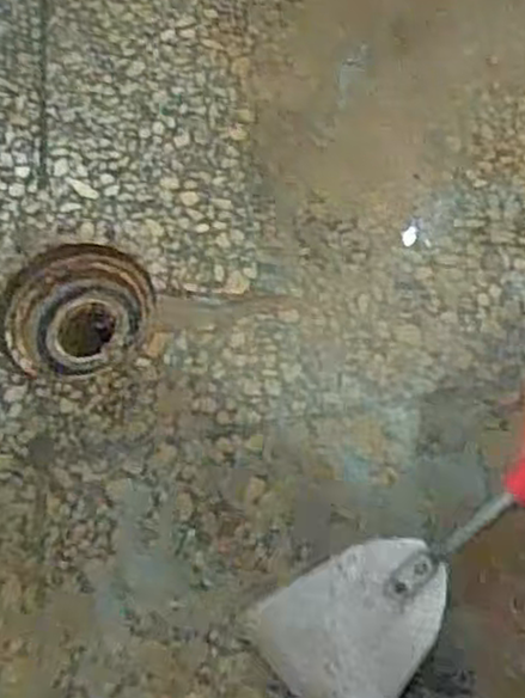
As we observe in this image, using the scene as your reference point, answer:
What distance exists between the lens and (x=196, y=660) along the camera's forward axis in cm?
52.7

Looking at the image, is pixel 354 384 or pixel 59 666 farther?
pixel 354 384

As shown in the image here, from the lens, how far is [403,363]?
600 mm

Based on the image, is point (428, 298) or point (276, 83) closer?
point (428, 298)

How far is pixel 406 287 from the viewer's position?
2.052 ft

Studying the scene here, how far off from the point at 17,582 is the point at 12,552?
0.019 m

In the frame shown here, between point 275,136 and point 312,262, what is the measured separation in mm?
118

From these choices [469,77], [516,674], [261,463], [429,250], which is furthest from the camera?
[469,77]

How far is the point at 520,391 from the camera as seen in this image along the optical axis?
58.3 cm

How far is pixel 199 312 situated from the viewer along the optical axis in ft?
2.059

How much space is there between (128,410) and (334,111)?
0.292m

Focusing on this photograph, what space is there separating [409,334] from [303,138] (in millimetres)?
188

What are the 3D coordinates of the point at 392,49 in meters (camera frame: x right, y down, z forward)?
(0.110, -0.253, 0.725)

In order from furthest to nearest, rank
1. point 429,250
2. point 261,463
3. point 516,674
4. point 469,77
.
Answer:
point 469,77
point 429,250
point 261,463
point 516,674

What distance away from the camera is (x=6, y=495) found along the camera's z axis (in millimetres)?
579

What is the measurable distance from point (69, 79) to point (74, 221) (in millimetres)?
145

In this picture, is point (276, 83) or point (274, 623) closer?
point (274, 623)

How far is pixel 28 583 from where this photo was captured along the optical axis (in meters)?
0.553

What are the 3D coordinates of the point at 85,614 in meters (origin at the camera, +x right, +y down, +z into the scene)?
(-0.102, 0.153, 0.544)

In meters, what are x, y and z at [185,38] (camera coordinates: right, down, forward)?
(-0.066, -0.266, 0.740)

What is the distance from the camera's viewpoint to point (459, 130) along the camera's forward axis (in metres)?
0.678

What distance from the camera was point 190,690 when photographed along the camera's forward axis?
0.521 metres

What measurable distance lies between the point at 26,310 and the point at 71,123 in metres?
0.162
